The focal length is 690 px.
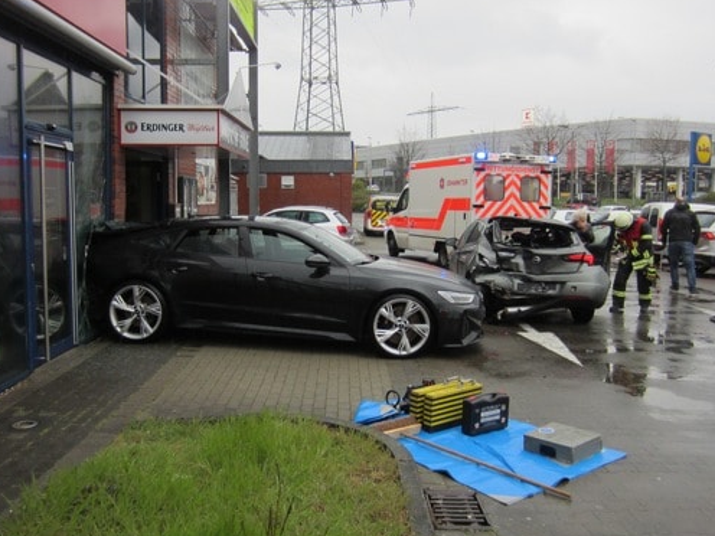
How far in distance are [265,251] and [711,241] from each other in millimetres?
12982

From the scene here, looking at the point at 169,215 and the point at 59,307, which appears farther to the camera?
the point at 169,215

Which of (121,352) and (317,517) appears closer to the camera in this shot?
(317,517)

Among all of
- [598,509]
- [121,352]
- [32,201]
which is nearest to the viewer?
[598,509]

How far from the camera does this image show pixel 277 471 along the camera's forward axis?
3.58 m

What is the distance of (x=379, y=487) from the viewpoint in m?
3.87

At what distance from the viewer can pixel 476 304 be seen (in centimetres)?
755

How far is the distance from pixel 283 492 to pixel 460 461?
149 cm

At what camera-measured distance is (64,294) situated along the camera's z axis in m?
7.22

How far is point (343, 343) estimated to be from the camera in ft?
26.6

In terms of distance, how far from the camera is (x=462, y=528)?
143 inches

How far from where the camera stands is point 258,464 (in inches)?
156

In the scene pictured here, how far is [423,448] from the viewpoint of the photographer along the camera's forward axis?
15.7 ft

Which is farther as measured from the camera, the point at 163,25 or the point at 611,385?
the point at 163,25

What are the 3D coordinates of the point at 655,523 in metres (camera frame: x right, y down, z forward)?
(1.60, 1.37, 3.76)

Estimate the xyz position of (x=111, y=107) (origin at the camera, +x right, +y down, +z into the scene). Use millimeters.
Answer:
(-2978, -1950, 8283)

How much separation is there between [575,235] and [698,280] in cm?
811

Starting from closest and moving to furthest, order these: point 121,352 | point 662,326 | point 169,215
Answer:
point 121,352 → point 662,326 → point 169,215

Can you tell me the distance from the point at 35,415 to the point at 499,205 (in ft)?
40.8

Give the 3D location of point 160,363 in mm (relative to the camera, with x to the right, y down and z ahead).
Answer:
(-1966, 955, 6912)

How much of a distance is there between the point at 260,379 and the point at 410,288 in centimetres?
191

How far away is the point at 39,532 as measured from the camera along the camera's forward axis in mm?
3173

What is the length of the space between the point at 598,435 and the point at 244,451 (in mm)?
2420
